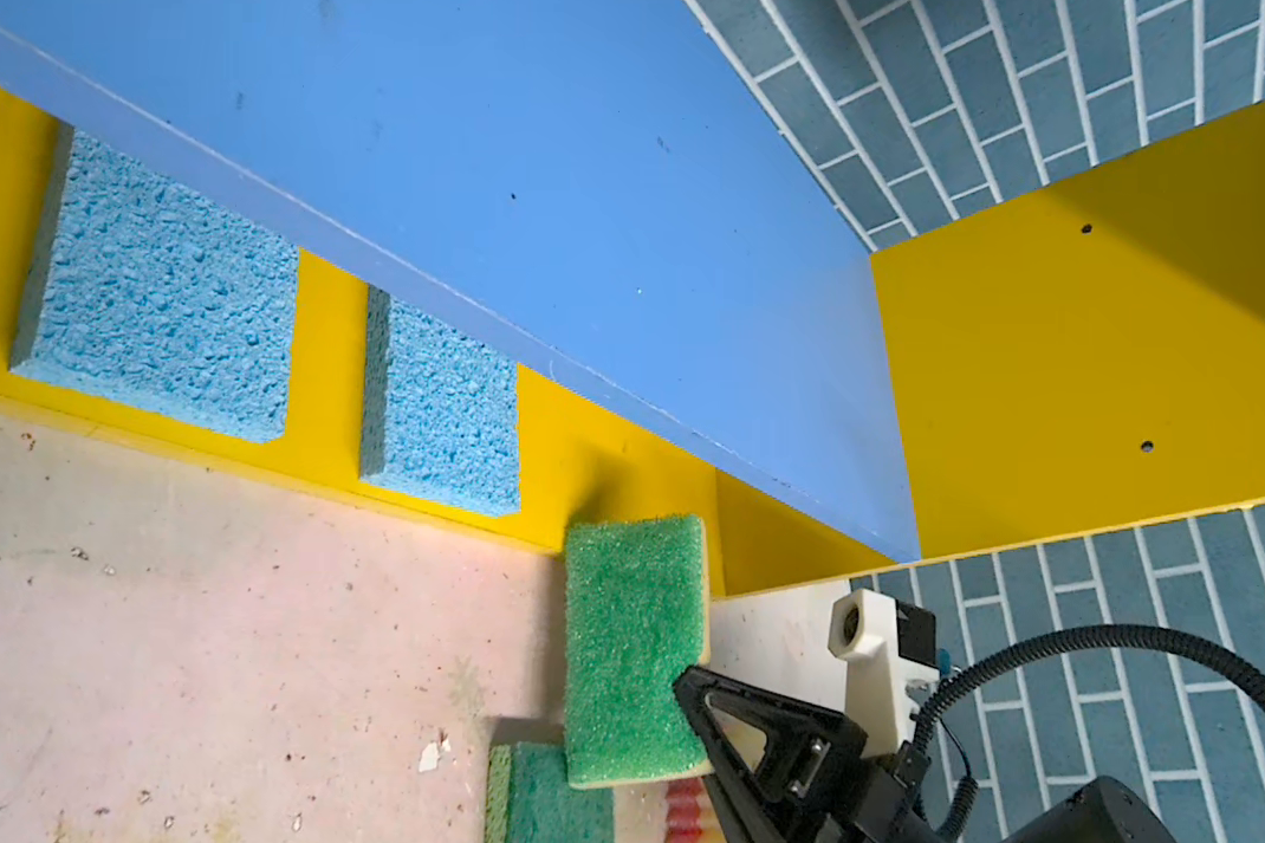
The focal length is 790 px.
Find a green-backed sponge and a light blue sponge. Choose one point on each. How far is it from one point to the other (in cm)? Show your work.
Green-backed sponge: at (634, 566), depth: about 38.3 cm
Light blue sponge: at (161, 291), depth: about 25.1 cm
Difference in the image plane: about 17.8 cm
Depth difference = 38.3 - 25.1 = 13.2 cm
Distance = sqrt(difference in the image plane^2 + depth difference^2) = sqrt(17.8^2 + 13.2^2) = 22.2 cm
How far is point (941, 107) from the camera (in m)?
0.647
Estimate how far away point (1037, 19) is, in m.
0.572
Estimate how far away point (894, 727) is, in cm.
36.5
